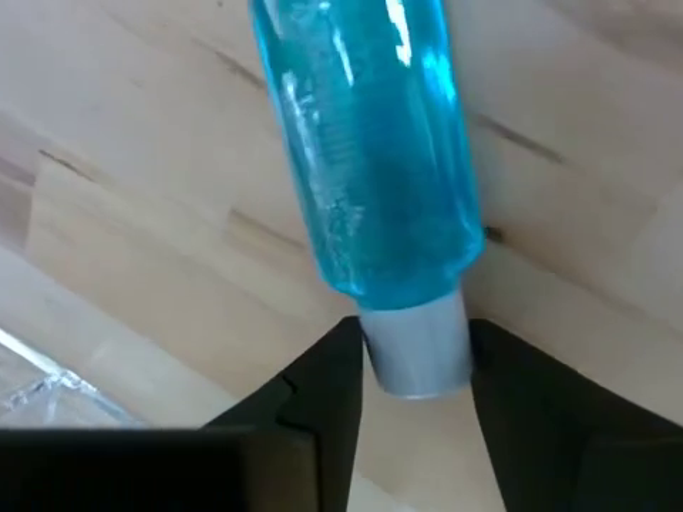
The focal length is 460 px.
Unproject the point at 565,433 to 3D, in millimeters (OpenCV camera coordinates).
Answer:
(30, 23, 59)

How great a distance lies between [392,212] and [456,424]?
0.065m

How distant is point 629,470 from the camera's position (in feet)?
0.150

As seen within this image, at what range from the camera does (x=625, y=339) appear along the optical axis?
3.84 inches

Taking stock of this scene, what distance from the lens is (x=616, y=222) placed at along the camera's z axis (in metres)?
0.092

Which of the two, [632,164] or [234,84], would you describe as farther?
[234,84]

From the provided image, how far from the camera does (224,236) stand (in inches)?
5.03

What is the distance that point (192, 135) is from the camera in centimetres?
12.3

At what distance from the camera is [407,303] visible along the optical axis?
0.298 feet

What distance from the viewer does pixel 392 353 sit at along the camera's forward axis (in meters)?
0.096

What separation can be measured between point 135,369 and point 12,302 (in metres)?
0.053

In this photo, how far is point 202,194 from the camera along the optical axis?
126 mm

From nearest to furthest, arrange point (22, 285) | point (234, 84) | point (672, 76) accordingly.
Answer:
1. point (672, 76)
2. point (234, 84)
3. point (22, 285)

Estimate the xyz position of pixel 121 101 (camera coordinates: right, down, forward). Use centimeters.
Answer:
(-5.9, -4.1, 12.8)

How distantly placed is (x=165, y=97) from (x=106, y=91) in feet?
0.063

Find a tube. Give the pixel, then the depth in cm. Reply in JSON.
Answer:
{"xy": [366, 150], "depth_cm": 8.4}

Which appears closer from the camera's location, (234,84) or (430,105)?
(430,105)

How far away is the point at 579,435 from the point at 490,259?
0.053 metres
